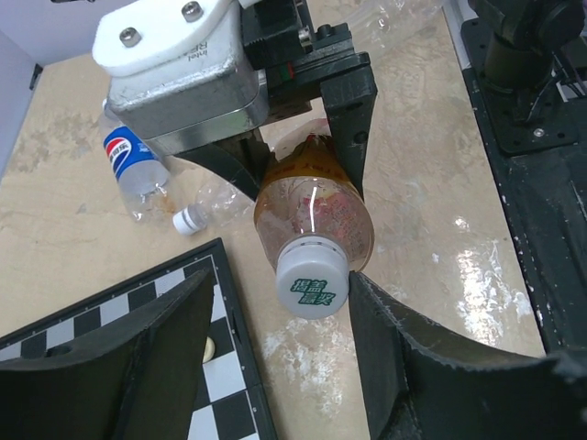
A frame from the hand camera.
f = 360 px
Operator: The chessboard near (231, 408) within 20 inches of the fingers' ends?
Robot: Yes.
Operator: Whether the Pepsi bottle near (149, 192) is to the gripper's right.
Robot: No.
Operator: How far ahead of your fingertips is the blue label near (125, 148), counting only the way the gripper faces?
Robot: 28.4 centimeters.
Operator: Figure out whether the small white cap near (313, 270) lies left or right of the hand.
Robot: Right.
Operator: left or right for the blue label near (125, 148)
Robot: Left.
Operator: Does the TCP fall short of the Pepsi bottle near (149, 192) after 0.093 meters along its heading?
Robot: Yes.
